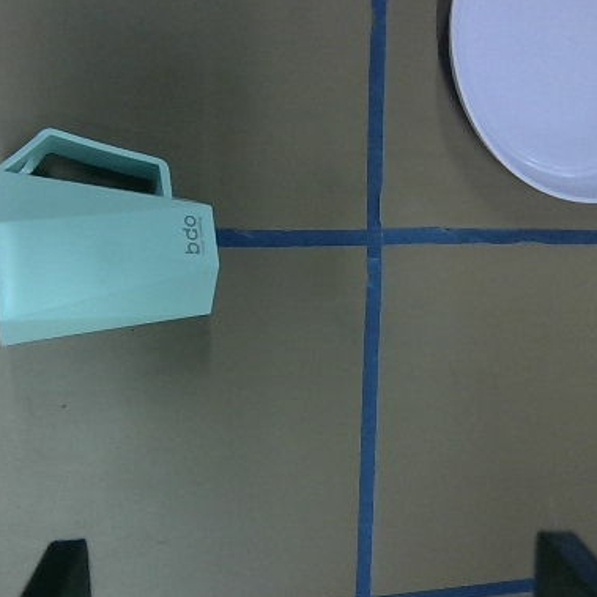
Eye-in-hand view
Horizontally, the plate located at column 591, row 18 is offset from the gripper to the right.
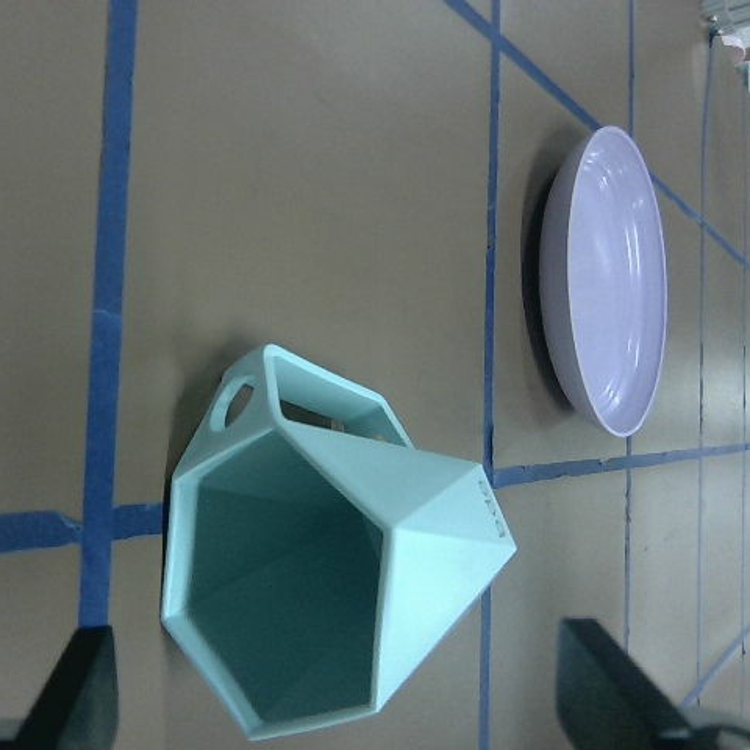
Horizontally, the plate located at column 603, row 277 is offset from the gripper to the right.
